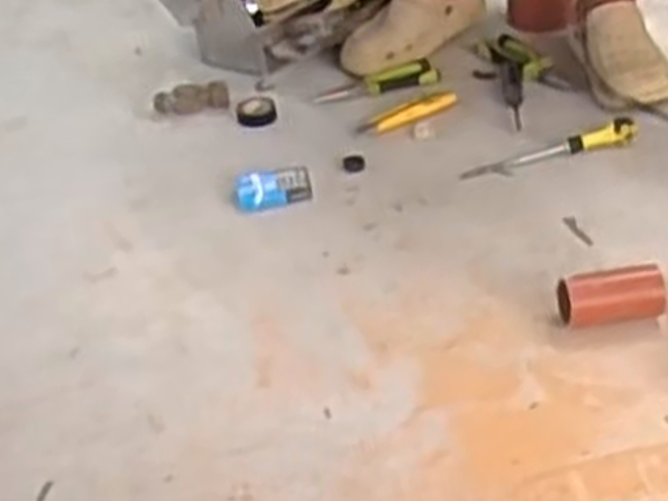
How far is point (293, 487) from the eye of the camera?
106.9 cm

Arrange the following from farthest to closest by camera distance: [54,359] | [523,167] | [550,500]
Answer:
1. [523,167]
2. [54,359]
3. [550,500]

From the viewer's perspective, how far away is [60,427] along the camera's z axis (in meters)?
1.161

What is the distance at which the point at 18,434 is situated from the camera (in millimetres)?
1165

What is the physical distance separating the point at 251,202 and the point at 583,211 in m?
0.400

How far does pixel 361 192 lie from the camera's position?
1467 mm

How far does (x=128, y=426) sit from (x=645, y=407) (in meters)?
0.497

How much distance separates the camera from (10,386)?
4.030 feet

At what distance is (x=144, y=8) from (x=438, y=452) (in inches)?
43.15

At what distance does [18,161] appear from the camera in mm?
1594

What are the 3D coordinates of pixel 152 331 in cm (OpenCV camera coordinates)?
(-19.3, 8.8, 127.3)

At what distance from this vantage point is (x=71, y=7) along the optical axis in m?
1.980

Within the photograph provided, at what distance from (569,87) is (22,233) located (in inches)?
29.44

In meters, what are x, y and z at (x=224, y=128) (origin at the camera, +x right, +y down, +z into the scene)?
(-0.144, -0.159, 1.620)

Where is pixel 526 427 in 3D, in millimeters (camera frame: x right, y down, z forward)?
(184, 169, 1112)

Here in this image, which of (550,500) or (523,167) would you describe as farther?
(523,167)

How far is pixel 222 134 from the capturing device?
160.4 centimetres

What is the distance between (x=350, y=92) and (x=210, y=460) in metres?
0.745

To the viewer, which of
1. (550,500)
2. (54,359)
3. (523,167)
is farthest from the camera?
(523,167)

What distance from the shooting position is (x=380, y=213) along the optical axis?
1.425 metres

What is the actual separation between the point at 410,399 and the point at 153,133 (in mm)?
642

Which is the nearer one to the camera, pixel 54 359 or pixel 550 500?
pixel 550 500
